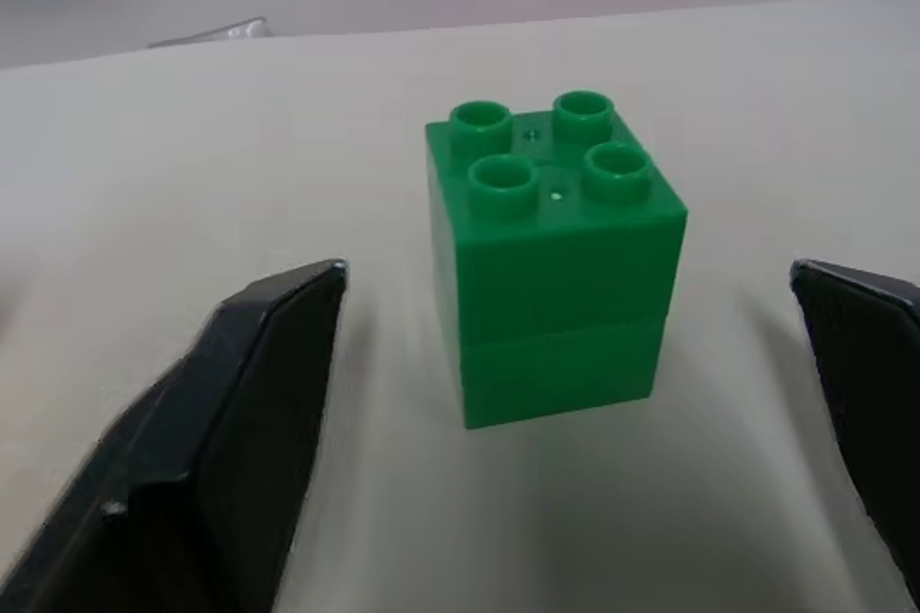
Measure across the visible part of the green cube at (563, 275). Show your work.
True size ~ 4.6 cm
Opposite edges: (547, 112), (577, 407)
Size in pixels = sqrt((577 - 547)**2 + (407 - 112)**2) = 297 px
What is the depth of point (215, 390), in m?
0.064
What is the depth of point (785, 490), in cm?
9.7
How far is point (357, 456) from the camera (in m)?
0.102
